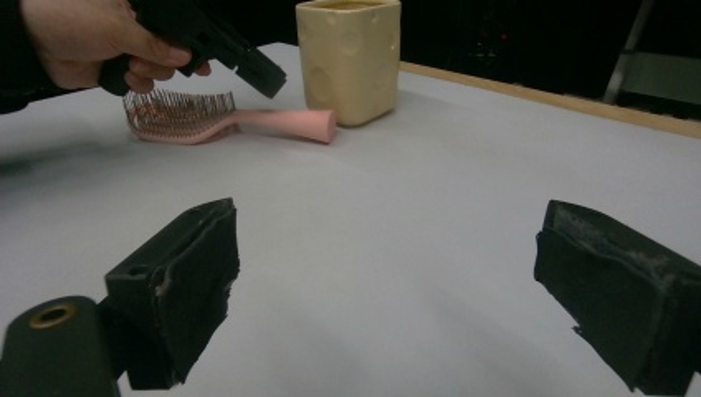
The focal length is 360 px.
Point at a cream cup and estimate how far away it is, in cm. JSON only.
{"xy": [348, 57], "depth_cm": 32.0}
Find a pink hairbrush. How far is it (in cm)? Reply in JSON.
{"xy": [240, 121], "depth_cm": 35.4}
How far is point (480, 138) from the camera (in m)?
0.341
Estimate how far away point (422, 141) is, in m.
0.339
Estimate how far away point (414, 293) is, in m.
0.197
